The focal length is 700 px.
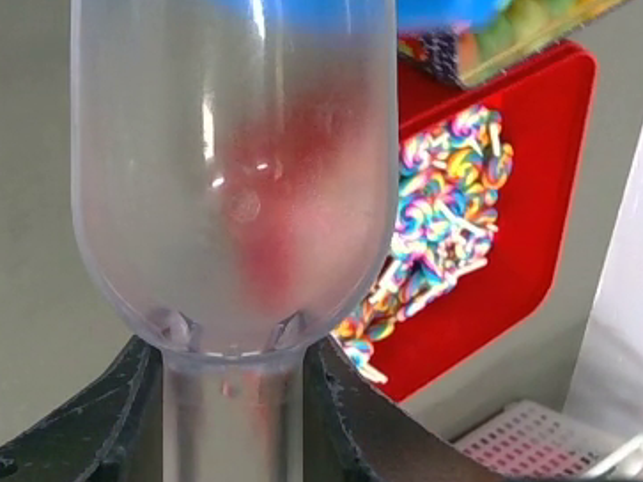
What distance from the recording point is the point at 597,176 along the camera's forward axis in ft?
1.769

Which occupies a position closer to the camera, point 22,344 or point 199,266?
point 199,266

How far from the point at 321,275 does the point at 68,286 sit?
0.206m

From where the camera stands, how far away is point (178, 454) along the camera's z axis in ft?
0.391

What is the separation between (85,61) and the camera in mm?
115

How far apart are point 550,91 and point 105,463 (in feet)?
1.144

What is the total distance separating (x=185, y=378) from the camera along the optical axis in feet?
0.388

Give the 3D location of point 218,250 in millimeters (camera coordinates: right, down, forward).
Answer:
(-18, 2, 117)

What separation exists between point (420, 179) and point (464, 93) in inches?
2.95

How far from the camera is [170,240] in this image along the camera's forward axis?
0.380 feet

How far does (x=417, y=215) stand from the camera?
383 millimetres

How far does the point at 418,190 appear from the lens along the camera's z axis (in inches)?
14.98

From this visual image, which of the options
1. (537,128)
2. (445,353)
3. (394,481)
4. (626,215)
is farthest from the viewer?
(626,215)

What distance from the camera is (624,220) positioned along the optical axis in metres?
0.596

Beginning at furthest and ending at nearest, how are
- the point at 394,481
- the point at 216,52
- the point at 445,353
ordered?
1. the point at 445,353
2. the point at 216,52
3. the point at 394,481

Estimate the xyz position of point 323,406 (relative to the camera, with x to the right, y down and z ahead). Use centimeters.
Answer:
(0.0, 2.3, 9.5)

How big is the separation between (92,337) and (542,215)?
26.9cm

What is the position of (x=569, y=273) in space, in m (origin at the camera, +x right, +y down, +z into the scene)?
(0.206, 0.027, 0.601)

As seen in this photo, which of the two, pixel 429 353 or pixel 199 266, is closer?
pixel 199 266

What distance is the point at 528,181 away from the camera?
42.1cm

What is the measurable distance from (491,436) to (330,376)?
1.853ft

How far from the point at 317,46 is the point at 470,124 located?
27.7cm
